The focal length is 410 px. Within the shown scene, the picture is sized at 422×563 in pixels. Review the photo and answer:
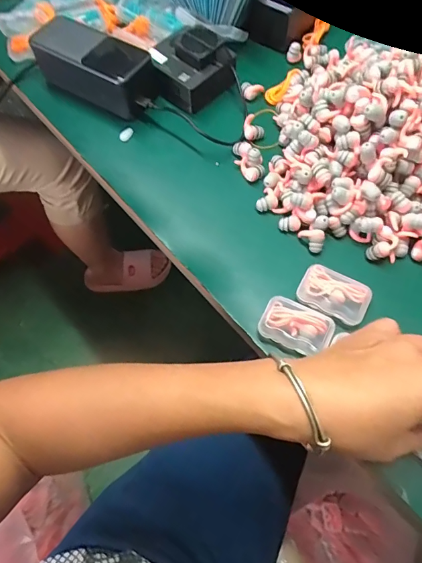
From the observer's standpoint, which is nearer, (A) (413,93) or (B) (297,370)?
(B) (297,370)

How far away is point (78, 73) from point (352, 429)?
1.310ft

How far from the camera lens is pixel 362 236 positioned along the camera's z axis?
0.362 metres

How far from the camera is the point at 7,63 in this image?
1.524 feet

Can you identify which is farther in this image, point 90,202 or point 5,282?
point 5,282

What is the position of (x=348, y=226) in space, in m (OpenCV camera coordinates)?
(0.122, -0.048, 0.361)

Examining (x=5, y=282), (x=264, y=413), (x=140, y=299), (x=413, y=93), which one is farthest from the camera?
(x=140, y=299)

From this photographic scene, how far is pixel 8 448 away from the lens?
238 mm

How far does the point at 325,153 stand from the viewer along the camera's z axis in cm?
36.9

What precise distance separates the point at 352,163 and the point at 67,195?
57.3 centimetres

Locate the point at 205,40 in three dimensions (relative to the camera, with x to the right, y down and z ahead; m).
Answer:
(-0.006, -0.243, 0.411)

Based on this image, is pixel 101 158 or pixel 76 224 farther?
pixel 76 224

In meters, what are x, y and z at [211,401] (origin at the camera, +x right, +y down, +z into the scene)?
(0.000, 0.068, 0.232)

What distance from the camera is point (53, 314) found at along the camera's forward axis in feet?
3.711

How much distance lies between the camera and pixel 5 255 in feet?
3.528

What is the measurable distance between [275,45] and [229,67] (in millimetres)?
75

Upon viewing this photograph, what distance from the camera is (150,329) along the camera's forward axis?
50.60 inches

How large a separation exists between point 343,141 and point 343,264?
4.15 inches

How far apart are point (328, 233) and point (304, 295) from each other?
71 millimetres

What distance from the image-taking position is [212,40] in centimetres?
41.3

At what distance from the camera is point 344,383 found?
0.763ft

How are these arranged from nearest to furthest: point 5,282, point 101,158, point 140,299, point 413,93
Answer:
point 413,93 < point 101,158 < point 5,282 < point 140,299

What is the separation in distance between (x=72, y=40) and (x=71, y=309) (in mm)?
842
